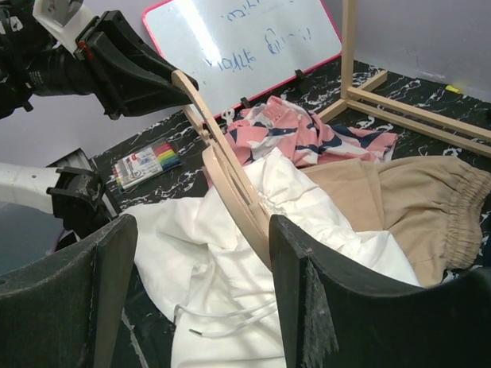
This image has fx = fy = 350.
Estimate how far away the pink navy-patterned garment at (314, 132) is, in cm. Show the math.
Actual size ≈ 31.2 cm
Endpoints: (227, 129), (396, 136)
Apparent size = sqrt((396 - 227)^2 + (136 - 129)^2) = 169 px
Depth = focal length * actual size / apparent size = 350 * 31.2 / 169 = 64.6 cm
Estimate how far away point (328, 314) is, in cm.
7.1
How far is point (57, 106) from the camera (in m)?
0.809
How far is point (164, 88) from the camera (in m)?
0.383
